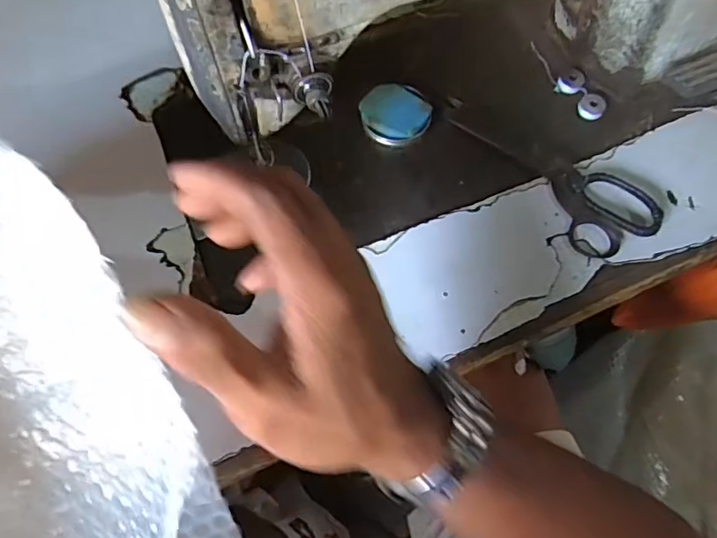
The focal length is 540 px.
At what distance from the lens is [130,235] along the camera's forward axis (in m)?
0.414

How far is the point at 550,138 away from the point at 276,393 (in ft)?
1.048

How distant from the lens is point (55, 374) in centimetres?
28.3

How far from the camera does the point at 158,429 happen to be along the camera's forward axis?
0.961 ft

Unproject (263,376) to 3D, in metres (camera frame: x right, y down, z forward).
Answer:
(-0.035, 0.040, 0.203)

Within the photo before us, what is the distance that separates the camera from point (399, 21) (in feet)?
1.535

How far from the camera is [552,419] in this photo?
562 millimetres

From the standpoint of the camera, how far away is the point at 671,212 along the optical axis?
0.390 metres

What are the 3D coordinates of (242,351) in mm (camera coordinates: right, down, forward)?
(-43, 30, 202)

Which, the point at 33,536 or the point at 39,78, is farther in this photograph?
the point at 39,78

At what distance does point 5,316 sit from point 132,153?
0.186m

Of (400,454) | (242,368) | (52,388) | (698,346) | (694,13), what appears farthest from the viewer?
(698,346)

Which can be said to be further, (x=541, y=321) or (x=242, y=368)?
(x=541, y=321)

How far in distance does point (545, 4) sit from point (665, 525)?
42.1cm

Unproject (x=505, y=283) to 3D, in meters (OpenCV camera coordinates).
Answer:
(0.104, 0.010, 0.374)

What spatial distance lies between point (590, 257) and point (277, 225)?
0.856 ft

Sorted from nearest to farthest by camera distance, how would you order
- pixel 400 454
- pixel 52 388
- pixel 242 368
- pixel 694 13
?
pixel 242 368 < pixel 400 454 < pixel 52 388 < pixel 694 13

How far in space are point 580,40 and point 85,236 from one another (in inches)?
15.42

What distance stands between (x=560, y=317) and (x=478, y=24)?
26.9cm

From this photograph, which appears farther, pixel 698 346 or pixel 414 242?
pixel 698 346

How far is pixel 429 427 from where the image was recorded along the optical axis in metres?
0.242

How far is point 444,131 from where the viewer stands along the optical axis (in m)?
0.425

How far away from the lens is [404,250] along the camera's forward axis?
385 mm
